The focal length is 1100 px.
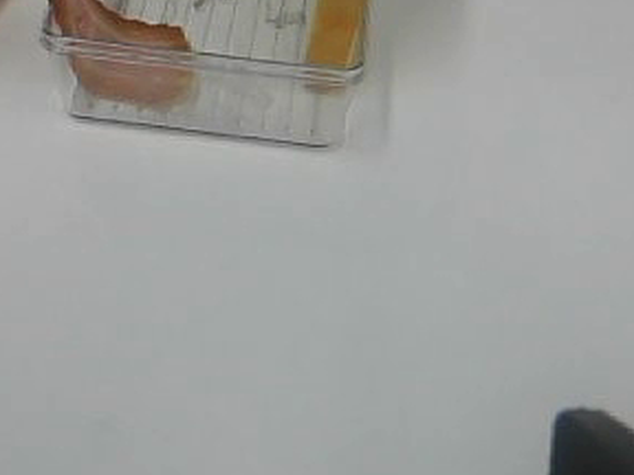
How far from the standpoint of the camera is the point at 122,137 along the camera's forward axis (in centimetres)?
46.0

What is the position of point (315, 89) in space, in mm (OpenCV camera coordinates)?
(-1, -60, 443)

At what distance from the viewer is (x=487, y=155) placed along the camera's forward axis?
1.553 ft

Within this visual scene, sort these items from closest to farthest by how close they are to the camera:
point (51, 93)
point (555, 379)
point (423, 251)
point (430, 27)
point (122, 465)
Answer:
1. point (122, 465)
2. point (555, 379)
3. point (423, 251)
4. point (51, 93)
5. point (430, 27)

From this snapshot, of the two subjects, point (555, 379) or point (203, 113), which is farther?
point (203, 113)

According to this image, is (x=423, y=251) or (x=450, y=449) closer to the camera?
(x=450, y=449)

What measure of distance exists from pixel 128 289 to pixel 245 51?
0.14m

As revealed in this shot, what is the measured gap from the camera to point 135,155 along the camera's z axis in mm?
455

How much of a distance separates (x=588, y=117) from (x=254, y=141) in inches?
5.80

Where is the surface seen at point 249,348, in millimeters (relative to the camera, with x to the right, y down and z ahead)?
(-25, 41, 402)

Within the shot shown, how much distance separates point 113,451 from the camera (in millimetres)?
371

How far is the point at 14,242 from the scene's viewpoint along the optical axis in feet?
1.38

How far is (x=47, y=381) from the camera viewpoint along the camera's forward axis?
1.265 ft

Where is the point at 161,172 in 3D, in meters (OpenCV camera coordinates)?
(-0.064, -0.027, 0.450)

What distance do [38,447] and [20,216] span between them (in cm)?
10.2

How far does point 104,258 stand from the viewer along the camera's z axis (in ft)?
1.38

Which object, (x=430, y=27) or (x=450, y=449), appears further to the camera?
(x=430, y=27)

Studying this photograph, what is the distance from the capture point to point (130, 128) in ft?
1.52

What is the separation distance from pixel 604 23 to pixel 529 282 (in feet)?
0.54

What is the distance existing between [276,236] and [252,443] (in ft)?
0.30

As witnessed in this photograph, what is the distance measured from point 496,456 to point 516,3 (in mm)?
242

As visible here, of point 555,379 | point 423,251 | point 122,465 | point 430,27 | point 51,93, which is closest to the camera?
point 122,465

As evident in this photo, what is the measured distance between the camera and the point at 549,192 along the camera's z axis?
18.24 inches
